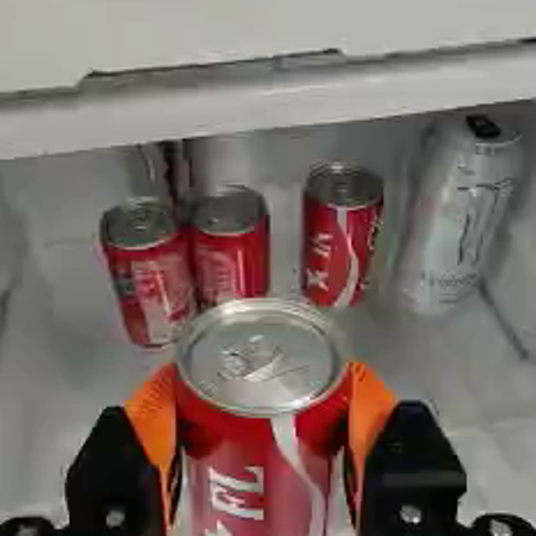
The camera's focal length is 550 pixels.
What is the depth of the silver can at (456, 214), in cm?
35.4
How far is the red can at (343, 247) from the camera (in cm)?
42.1
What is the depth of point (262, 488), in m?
0.171
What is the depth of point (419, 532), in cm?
12.3
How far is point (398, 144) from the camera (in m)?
0.503
